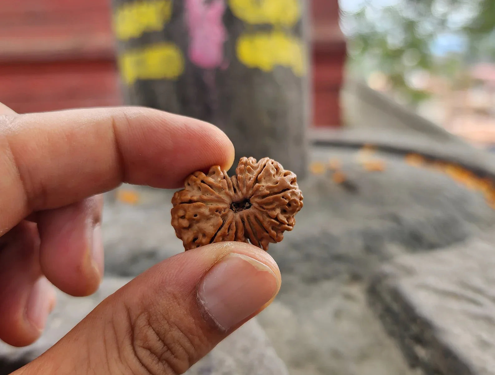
the brown rudraksha bead at (x=237, y=205) distance from lens	4.5 inches.
est. length of the brown rudraksha bead at (x=237, y=205)	1.1 inches.
